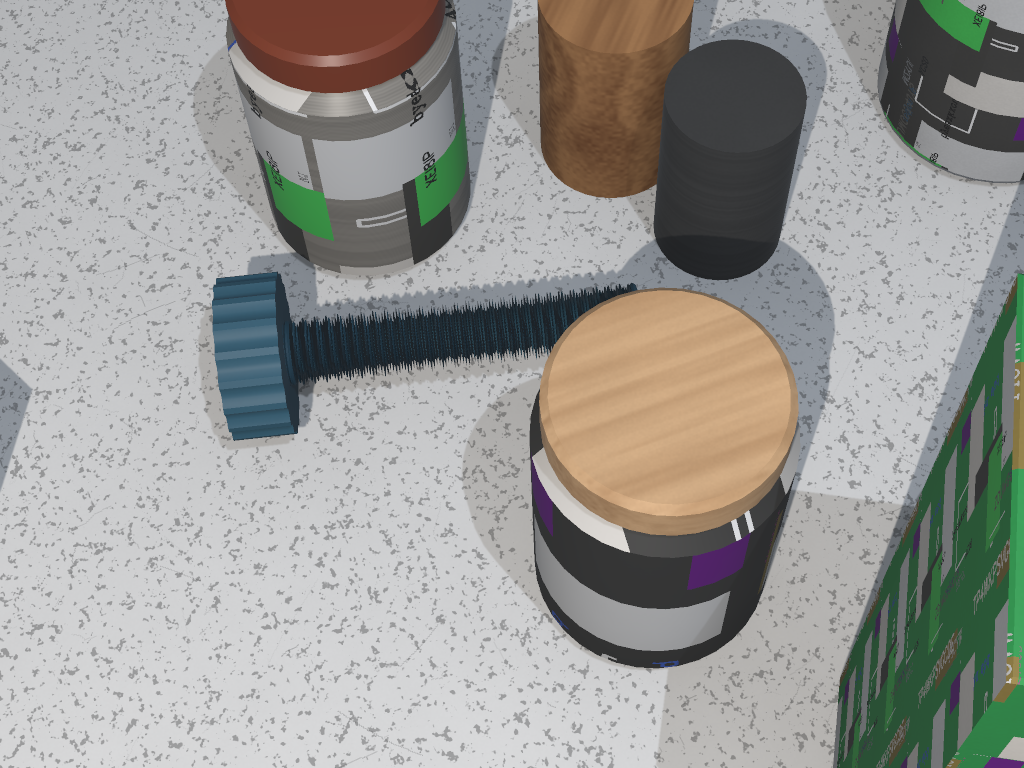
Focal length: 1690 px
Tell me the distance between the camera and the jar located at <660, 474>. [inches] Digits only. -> 15.2
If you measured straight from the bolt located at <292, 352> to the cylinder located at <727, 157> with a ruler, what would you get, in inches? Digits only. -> 5.3
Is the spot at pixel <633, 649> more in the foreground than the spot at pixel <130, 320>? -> yes
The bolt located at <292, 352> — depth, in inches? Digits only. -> 19.2
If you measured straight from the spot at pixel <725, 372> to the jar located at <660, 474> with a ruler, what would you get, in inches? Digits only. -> 1.2
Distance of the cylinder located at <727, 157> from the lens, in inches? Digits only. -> 18.7
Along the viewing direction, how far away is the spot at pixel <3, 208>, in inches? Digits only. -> 21.8
